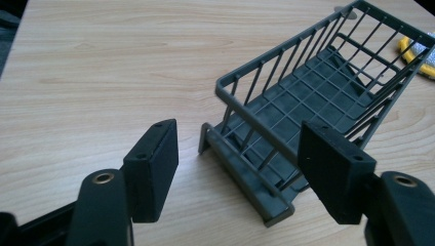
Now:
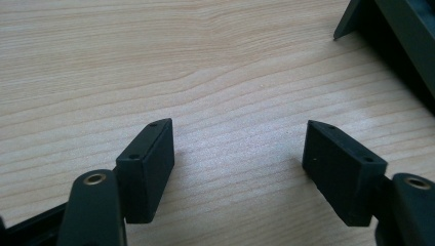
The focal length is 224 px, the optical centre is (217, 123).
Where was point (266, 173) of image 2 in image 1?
[225, 201]
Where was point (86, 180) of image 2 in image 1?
on the gripper
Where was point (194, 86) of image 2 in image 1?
[189, 147]
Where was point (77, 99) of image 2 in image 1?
[118, 150]
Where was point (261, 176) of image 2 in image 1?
[223, 203]
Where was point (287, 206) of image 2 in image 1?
[235, 219]
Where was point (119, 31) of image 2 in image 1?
[143, 103]
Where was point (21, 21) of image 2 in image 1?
[76, 89]
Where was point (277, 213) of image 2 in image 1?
[229, 222]
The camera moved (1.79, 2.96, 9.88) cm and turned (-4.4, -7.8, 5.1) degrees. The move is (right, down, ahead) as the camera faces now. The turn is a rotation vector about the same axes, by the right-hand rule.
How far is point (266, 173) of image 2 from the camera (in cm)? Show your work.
Match in image 1: (225, 201)
Lens distortion: small
With the camera's turn undone = (225, 201) rotated by (4.4, 7.8, -5.1) degrees = (261, 181)
Disparity in y = 181 − 173 = 8 px, too small to triangulate
Depth by eye ≈ 10.8 cm
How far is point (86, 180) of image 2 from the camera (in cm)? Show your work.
Match in image 1: it moves with the camera, so can't triangulate
Depth by eye ≈ 6.3 cm
